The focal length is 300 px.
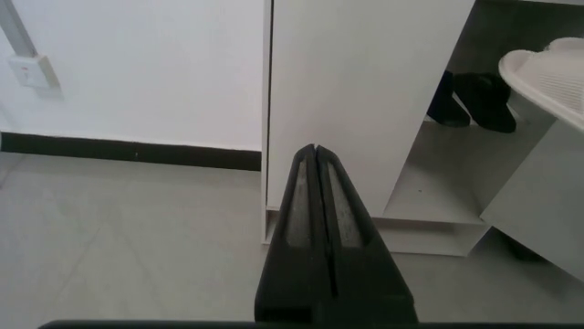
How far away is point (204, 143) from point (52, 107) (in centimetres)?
38.8

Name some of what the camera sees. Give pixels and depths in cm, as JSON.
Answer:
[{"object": "closed door", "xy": [366, 91], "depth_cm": 42.2}]

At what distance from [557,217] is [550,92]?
0.345 meters

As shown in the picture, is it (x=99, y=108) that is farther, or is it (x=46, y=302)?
(x=99, y=108)

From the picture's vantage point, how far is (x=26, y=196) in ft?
2.493

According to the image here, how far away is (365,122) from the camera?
456 millimetres

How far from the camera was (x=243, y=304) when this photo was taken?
597mm

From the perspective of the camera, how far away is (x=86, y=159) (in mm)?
859

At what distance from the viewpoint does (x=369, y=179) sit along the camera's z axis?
537 mm

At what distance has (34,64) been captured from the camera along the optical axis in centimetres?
67.0

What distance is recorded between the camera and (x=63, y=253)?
0.652 m

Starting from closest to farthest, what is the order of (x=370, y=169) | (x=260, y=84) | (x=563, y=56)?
1. (x=563, y=56)
2. (x=370, y=169)
3. (x=260, y=84)

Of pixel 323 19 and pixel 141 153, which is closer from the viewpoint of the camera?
pixel 323 19

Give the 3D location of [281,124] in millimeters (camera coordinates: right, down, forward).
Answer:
(-12, -65, 457)

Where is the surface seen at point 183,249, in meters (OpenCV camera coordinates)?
(-0.238, 0.185, 0.676)

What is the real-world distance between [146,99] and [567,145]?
2.800ft

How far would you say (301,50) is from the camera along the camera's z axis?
38.3cm

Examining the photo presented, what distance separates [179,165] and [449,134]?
747 mm
